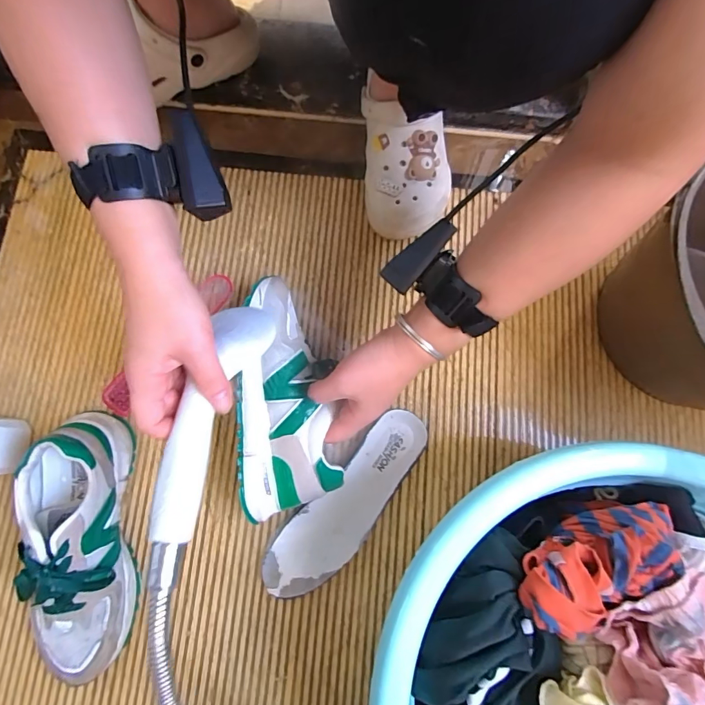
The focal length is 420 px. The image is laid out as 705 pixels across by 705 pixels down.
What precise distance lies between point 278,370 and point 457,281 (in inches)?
7.18

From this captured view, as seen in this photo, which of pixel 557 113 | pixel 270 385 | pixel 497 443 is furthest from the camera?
pixel 557 113

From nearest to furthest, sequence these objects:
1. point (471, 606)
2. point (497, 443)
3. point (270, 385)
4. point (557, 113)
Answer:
point (471, 606) < point (270, 385) < point (497, 443) < point (557, 113)

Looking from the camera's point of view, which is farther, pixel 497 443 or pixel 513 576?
pixel 497 443

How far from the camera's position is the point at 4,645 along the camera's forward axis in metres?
0.410

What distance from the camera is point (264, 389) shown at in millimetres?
396

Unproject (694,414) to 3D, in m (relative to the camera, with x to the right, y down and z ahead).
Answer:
(0.389, 0.069, 0.496)

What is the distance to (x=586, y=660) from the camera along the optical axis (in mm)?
318

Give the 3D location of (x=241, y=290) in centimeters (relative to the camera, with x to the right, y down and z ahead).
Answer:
(-13.6, -7.6, 50.3)

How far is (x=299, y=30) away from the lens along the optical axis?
0.594 m

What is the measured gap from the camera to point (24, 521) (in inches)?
14.01

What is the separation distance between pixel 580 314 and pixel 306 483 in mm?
383

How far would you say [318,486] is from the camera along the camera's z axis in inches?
15.63

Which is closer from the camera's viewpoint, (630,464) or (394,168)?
(630,464)

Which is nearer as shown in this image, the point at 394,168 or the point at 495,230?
the point at 495,230

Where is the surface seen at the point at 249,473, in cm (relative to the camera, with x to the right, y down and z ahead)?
(-9.6, 11.1, 38.2)

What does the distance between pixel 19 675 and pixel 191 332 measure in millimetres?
417

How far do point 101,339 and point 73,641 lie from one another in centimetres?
30.2

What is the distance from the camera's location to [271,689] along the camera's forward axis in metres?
0.415

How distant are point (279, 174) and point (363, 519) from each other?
43.1cm

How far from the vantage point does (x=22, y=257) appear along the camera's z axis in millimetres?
498

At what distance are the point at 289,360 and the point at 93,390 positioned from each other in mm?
250

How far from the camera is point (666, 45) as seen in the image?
18.9 cm
